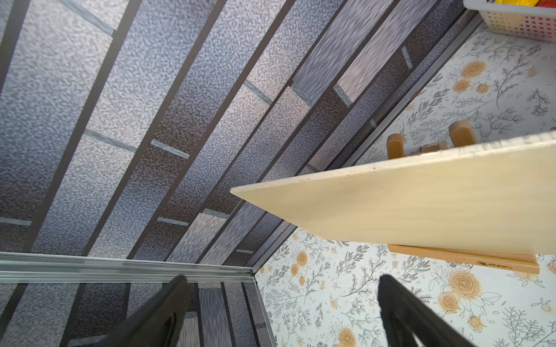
the easel along-axis offset from the fingertips (cm): 13.8
the easel horizontal side vs hand: right
